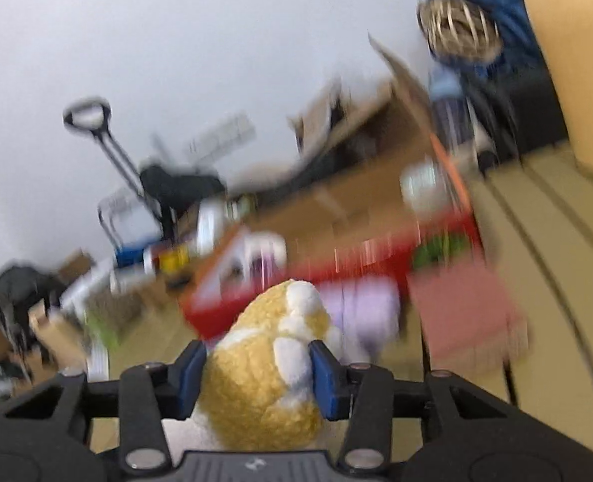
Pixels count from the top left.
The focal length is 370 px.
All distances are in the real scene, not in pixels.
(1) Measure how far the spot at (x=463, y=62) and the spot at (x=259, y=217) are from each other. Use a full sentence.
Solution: The spot at (x=463, y=62) and the spot at (x=259, y=217) are 617 millimeters apart.
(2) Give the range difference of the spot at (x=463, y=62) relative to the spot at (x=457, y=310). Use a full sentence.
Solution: The range offset of the spot at (x=463, y=62) beyond the spot at (x=457, y=310) is 495 millimeters.
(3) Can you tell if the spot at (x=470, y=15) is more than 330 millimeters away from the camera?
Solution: Yep.
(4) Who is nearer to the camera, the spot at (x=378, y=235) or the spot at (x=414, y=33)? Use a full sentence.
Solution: Between the spot at (x=414, y=33) and the spot at (x=378, y=235), the nearer to the camera turns out to be the spot at (x=378, y=235).
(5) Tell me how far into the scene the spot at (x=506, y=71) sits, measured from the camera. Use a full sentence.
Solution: Relative to the camera, the spot at (x=506, y=71) sits at a depth of 667 millimeters.
